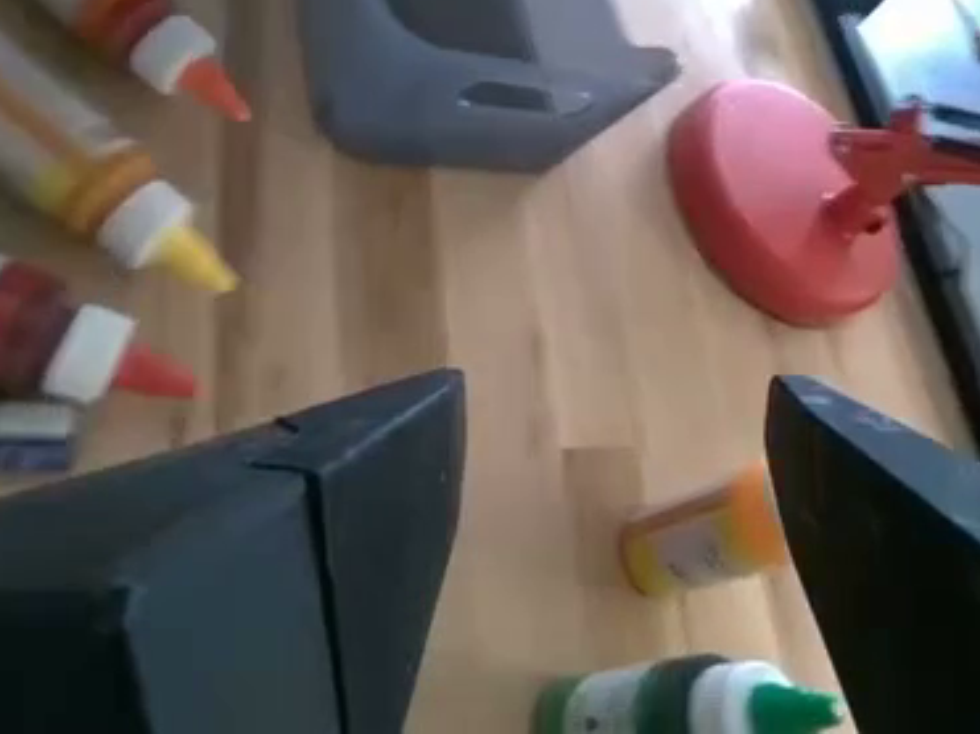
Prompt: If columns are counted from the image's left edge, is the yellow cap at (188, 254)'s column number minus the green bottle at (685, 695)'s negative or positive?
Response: Negative.

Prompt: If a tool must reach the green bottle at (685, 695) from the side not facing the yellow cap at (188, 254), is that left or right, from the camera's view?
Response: Right.

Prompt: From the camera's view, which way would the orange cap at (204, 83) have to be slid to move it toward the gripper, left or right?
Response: Right.

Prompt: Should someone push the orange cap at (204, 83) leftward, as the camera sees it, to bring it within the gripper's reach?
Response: No.

